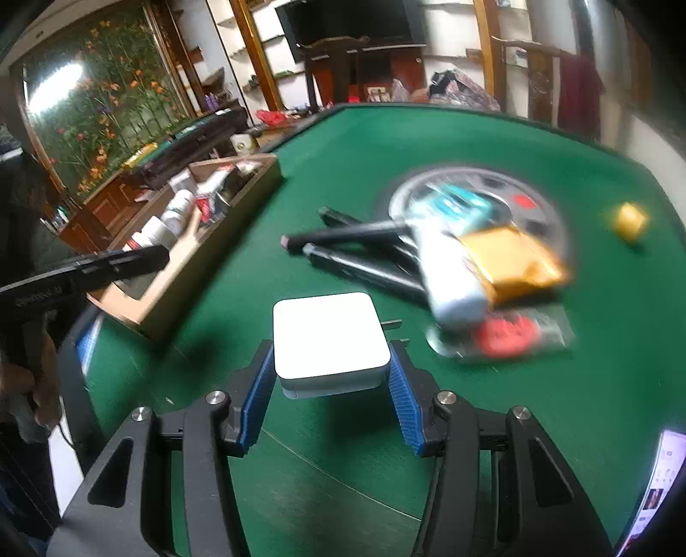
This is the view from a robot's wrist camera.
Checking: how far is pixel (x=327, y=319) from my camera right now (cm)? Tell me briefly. Looking through the camera, pixel (x=327, y=319) is about 12.1 cm away.
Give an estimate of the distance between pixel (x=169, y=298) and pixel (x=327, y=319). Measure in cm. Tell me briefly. Pixel (x=169, y=298) and pixel (x=327, y=319) are 18.1 cm apart.
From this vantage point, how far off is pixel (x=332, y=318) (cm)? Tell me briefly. Pixel (x=332, y=318) sits 12.1 cm from the camera.
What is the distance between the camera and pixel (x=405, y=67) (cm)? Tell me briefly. The camera is separated from pixel (x=405, y=67) by 149.2 cm.
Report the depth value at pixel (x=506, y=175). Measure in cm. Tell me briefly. From the viewpoint of this photo, pixel (x=506, y=175) is 26.1 cm away.
